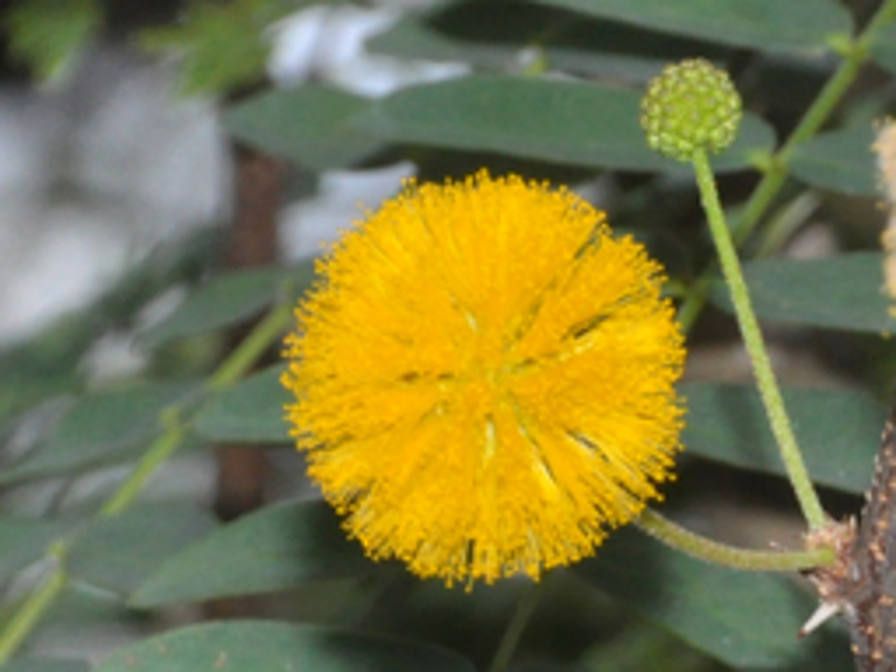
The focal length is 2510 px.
Of the pair pixel (358, 439) and pixel (838, 288), the one farther out is pixel (838, 288).
The photo places pixel (397, 341) at a depth of 7.6 centimetres.
The vector from the flower stalk at (757, 348) to the yellow flower ball at (484, 379) has a length of 0.8 centimetres.
The distance from pixel (397, 341) to pixel (838, 288) is 3.2 centimetres.
The camera sees the flower stalk at (757, 348) at a depth of 7.4 centimetres.
The yellow flower ball at (484, 379) is at a depth of 7.6 centimetres.
Going straight from pixel (579, 313) to pixel (358, 439) covers 0.8 centimetres.
